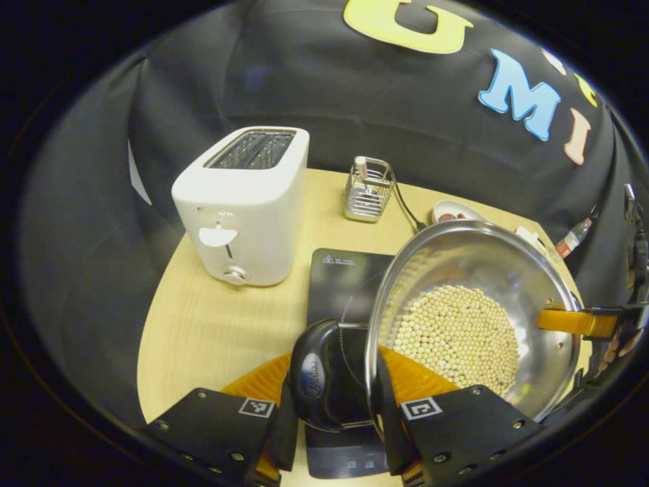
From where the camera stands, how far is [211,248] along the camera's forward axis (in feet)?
0.717

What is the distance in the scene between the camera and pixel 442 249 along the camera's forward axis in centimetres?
19.5

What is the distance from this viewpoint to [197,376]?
0.609 ft

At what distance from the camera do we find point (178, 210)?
0.182 metres

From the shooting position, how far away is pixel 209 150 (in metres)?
0.226

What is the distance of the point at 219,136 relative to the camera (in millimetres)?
468

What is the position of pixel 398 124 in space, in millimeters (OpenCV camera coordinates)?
(187, -358, 465)

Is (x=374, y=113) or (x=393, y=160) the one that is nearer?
(x=374, y=113)

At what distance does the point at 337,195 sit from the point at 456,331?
398mm

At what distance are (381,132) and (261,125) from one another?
1.025ft

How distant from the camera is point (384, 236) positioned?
407 mm

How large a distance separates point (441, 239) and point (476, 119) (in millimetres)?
564

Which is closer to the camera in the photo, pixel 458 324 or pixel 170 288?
pixel 458 324

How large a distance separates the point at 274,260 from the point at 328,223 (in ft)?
0.616

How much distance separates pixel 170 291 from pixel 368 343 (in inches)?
12.26

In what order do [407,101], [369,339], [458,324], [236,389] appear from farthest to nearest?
[407,101], [458,324], [369,339], [236,389]

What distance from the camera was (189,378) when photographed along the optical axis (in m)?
0.180

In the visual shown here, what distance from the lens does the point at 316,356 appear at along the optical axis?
0.099 meters

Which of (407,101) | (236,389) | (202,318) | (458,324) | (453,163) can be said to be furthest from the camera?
(453,163)

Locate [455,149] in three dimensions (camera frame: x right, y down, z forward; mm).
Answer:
(386, -326, 504)

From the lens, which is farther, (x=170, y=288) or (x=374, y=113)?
(x=374, y=113)

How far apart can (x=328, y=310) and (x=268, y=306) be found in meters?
0.097

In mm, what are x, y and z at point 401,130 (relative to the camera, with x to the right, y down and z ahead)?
(200, -347, 477)
